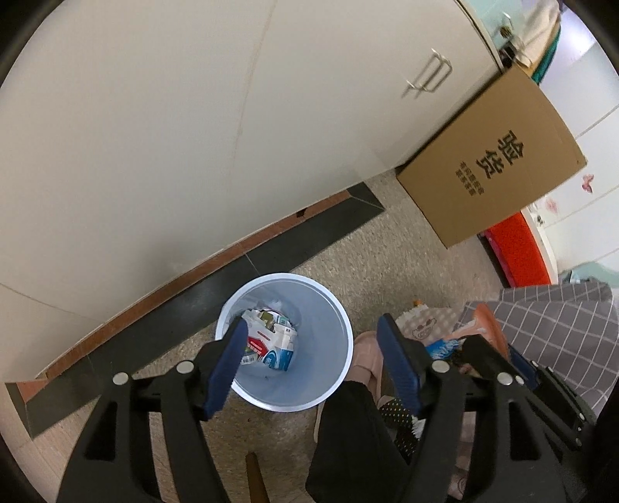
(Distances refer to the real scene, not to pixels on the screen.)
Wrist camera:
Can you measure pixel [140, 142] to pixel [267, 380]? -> 0.530 meters or so.
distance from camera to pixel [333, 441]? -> Looks like 0.293 meters.
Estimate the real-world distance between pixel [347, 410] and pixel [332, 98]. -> Estimated: 0.518 meters.
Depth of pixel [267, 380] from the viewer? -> It's roughly 0.508 meters from the lens.
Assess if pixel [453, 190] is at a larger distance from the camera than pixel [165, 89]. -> Yes
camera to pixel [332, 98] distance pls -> It's about 0.288 meters away.
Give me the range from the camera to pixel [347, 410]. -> About 0.371 meters from the camera.
